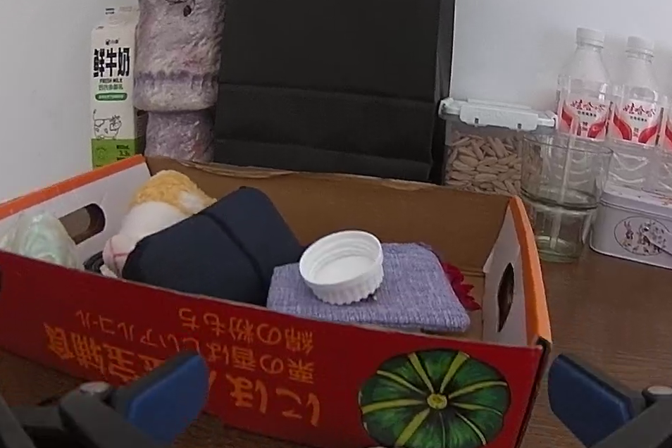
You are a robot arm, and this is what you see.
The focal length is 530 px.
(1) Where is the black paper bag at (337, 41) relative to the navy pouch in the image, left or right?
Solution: right
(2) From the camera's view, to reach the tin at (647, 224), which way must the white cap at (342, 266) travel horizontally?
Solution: right
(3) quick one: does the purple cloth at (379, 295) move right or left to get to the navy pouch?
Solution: left
